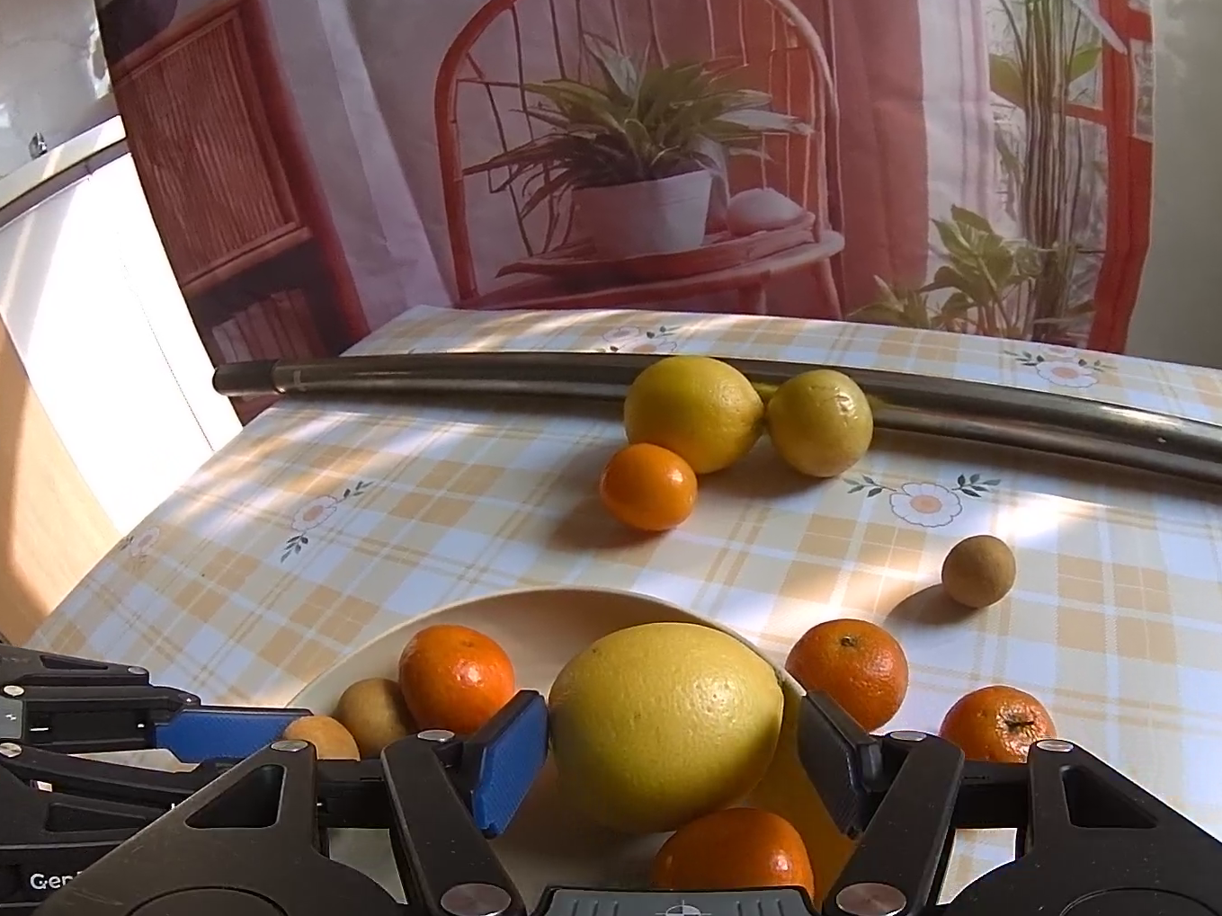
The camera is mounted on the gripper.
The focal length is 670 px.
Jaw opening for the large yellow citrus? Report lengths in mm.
47 mm

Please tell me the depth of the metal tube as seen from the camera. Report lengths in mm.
257 mm

